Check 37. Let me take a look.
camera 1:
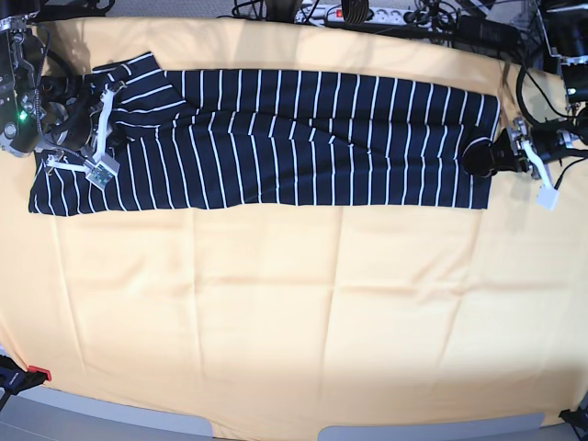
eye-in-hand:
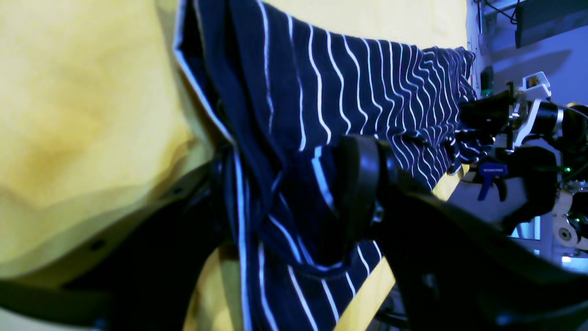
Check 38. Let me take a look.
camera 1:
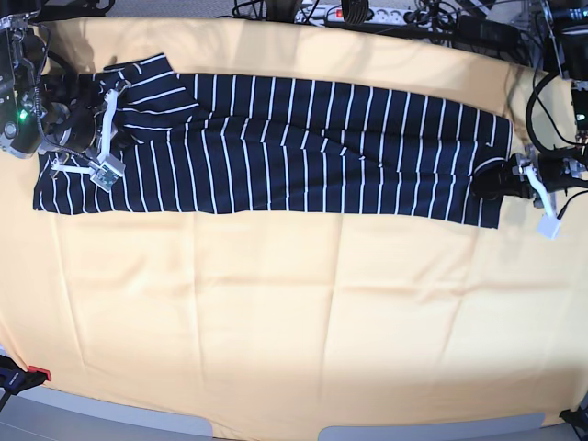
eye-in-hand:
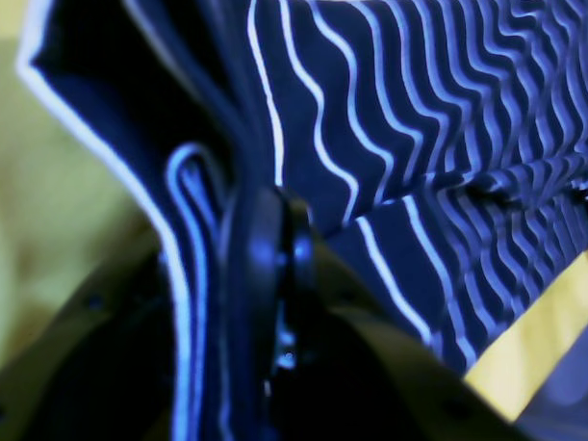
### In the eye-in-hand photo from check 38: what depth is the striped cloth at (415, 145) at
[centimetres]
21.6 cm

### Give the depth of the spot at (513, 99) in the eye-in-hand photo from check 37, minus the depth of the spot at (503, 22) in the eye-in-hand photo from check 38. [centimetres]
11.3 cm

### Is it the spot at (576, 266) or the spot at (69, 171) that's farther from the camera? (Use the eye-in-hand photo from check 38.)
the spot at (576, 266)

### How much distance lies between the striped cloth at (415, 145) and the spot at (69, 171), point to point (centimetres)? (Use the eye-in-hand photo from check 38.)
14.3 cm

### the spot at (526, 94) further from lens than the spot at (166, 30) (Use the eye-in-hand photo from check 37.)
yes

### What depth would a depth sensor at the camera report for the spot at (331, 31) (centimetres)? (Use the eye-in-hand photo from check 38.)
19.1 cm

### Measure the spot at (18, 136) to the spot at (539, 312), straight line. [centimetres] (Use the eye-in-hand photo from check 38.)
36.9 cm

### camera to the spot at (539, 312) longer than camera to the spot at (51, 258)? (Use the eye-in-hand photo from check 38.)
yes

